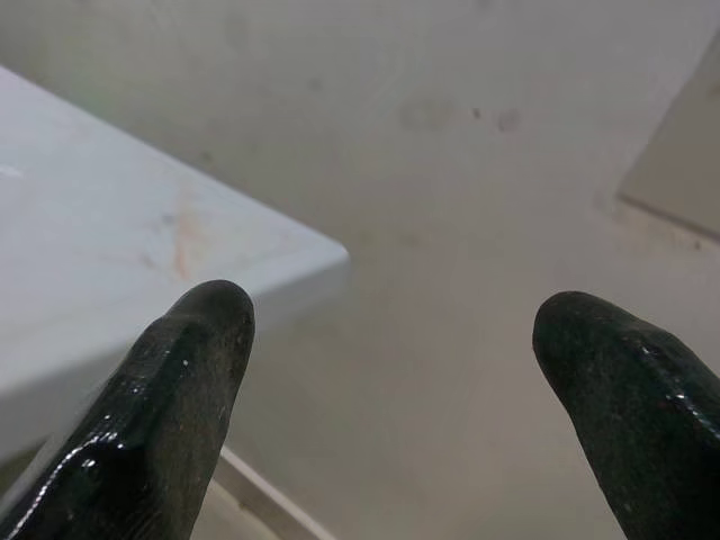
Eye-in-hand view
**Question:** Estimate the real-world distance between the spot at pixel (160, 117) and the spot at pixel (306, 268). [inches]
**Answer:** 25.5 inches

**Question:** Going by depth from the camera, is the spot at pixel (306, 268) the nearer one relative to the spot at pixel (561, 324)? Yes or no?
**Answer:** no

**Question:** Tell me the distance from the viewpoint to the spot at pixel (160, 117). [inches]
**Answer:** 33.9 inches

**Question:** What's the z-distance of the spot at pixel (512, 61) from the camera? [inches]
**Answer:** 20.3 inches

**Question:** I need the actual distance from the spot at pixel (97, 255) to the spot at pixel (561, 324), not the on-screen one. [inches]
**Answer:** 11.7 inches

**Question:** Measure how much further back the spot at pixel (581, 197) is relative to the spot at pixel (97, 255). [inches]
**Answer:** 8.5 inches

